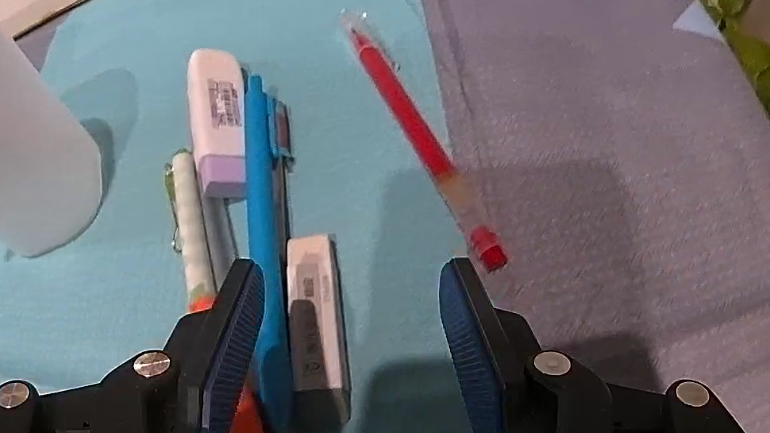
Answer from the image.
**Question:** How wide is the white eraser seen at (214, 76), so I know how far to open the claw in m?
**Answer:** ~0.022 m

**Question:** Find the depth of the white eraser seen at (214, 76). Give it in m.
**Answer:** ~0.210 m

